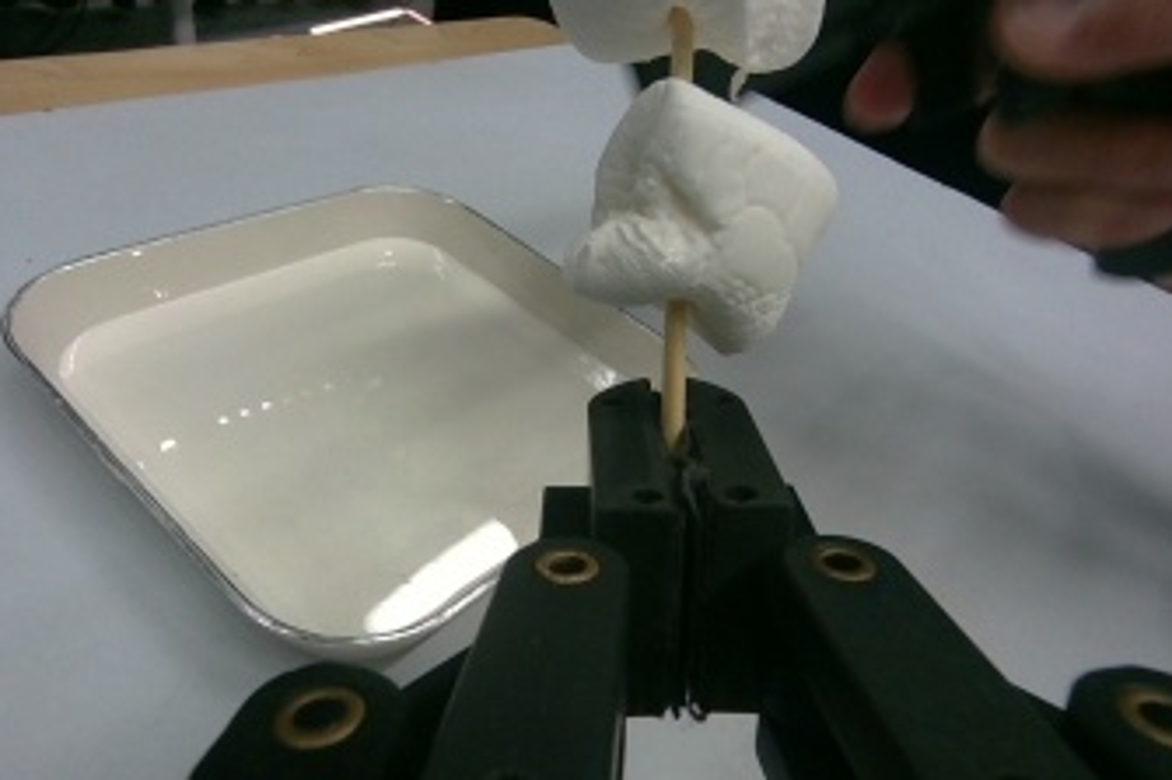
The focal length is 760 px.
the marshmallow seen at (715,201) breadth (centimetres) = 3.1
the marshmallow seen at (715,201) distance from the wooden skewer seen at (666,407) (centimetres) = 2.8
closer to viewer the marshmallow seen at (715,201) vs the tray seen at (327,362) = marshmallow
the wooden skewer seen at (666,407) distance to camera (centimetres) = 10.1
